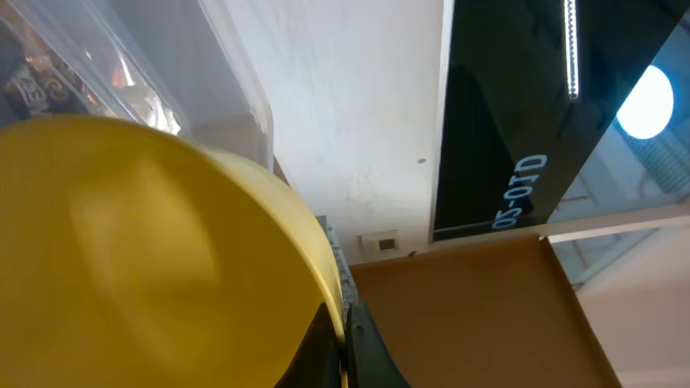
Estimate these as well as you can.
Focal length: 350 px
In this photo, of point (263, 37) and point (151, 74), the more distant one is point (263, 37).
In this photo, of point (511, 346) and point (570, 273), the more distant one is point (570, 273).
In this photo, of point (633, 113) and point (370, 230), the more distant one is point (370, 230).
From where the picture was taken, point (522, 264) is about 123 cm away.
